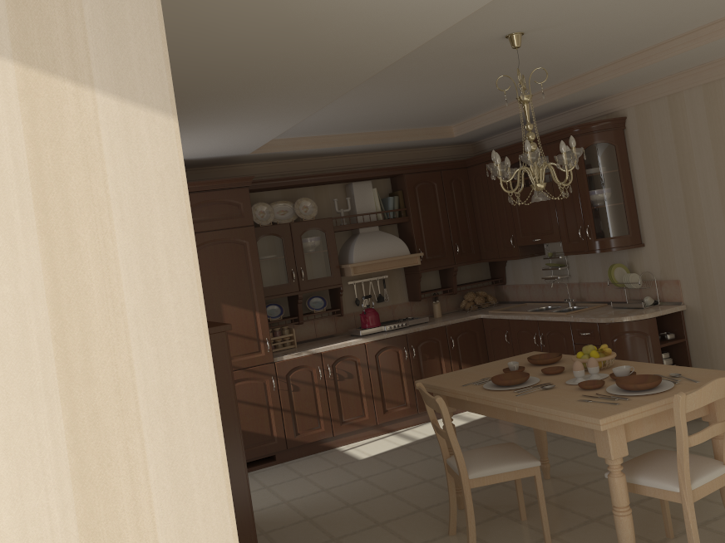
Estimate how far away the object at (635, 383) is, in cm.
339.3
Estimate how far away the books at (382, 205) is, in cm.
699.3
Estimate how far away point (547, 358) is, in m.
4.312
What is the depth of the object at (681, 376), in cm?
345.6
